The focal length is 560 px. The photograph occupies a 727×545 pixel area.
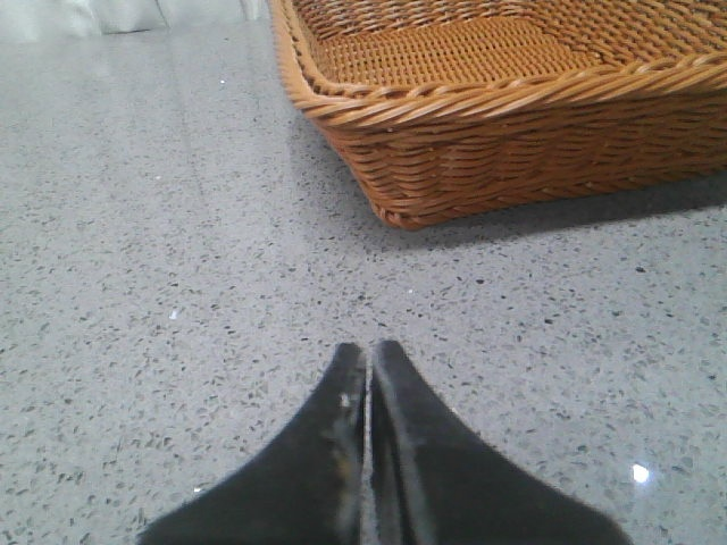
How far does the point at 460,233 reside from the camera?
0.24 metres

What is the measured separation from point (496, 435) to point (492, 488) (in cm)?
10.1

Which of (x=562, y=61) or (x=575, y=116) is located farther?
(x=562, y=61)

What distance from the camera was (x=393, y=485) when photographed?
0.07 metres

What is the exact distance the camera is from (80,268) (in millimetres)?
236

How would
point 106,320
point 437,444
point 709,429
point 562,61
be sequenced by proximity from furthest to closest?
point 562,61, point 106,320, point 709,429, point 437,444

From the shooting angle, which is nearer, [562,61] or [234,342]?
[234,342]

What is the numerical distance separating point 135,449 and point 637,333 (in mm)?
159

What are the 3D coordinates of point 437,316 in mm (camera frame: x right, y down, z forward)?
(26, 23, 197)

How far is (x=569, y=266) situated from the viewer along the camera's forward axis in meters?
0.21

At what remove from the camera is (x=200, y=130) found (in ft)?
1.15

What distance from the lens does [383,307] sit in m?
0.20

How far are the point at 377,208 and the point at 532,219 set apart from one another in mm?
66

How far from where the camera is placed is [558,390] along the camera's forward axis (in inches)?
6.58

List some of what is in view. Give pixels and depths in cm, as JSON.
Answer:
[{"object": "brown wicker basket", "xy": [511, 125], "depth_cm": 19.3}]

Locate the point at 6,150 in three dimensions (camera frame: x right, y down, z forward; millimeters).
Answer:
(-219, -61, 346)

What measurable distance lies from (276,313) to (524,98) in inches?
4.44

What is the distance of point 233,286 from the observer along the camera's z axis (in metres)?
0.22
